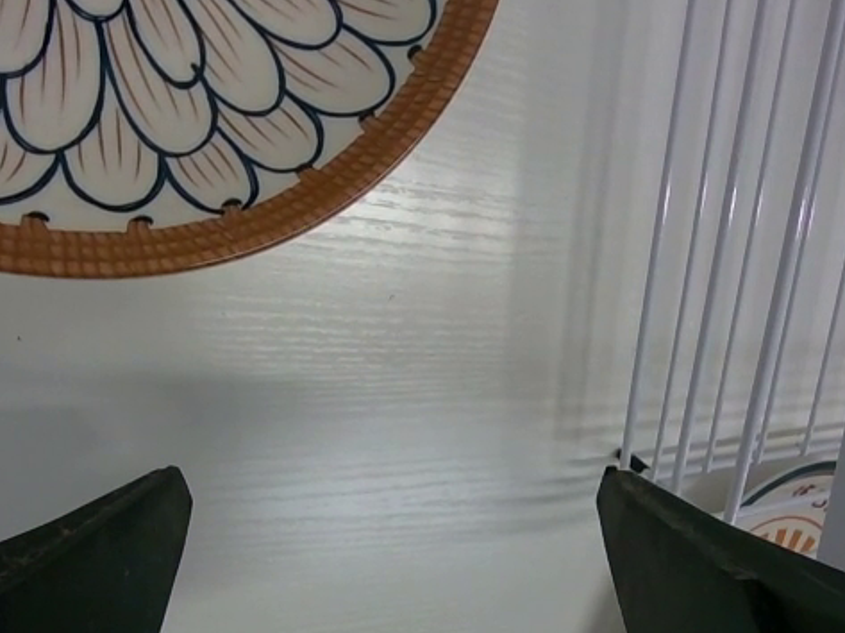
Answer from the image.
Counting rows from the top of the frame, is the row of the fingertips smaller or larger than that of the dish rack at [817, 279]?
larger
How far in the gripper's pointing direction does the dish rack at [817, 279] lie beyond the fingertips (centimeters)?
16 cm
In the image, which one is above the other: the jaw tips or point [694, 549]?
the jaw tips
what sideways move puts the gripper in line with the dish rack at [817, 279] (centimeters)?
right 19 cm
